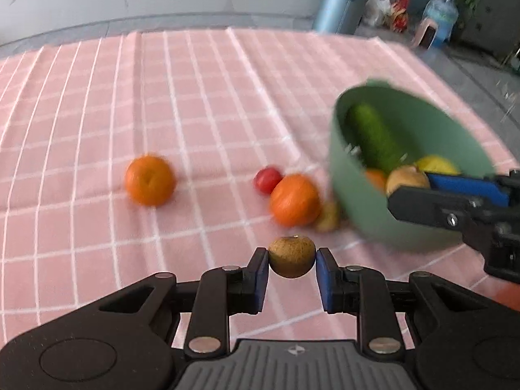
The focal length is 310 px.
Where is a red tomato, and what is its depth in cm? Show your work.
Pixel: (268, 177)
Opposite edges: (258, 191), (276, 168)
Apparent span = sqrt((276 - 258)^2 + (191 - 168)^2) = 29 px
Physical span: about 2.6 cm
Distance = focal length * physical span / apparent span = 310 * 2.6 / 29 = 27.8 cm
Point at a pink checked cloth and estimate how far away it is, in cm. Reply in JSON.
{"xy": [58, 122], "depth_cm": 27.1}
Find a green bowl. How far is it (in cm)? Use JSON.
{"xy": [423, 129], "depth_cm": 35.1}
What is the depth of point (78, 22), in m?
1.126
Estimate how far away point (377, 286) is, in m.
0.091
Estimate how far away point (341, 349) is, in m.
0.060
